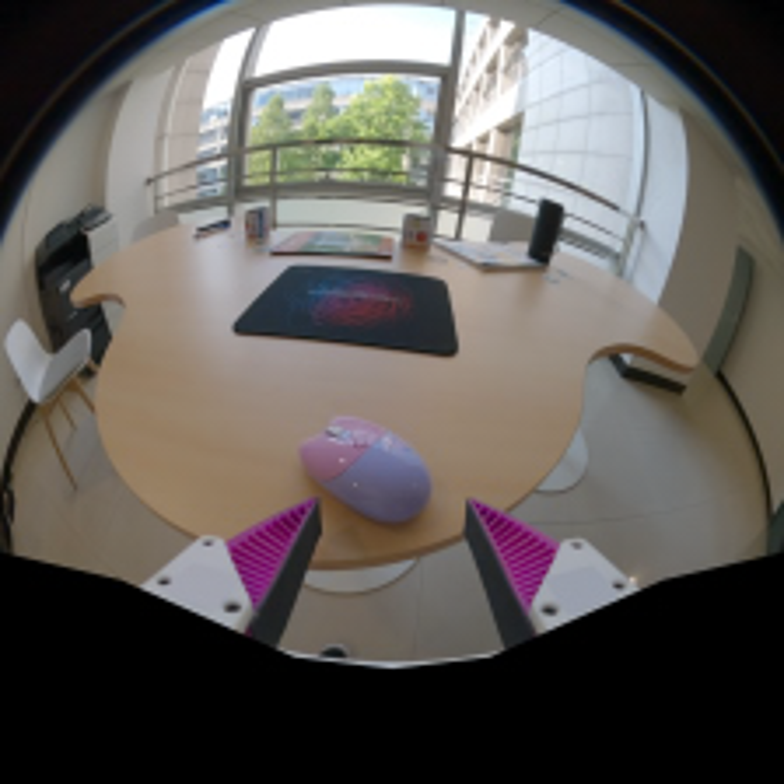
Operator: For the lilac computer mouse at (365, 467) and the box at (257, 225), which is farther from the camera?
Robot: Looks like the box.
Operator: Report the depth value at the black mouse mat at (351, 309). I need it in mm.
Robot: The depth is 421 mm.
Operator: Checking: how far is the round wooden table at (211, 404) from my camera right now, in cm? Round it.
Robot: About 27 cm.
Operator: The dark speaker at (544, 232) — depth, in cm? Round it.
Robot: 74 cm or so.
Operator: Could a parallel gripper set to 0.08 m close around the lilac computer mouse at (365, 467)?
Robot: yes
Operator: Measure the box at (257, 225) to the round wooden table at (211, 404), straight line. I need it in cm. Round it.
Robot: My estimate is 64 cm.
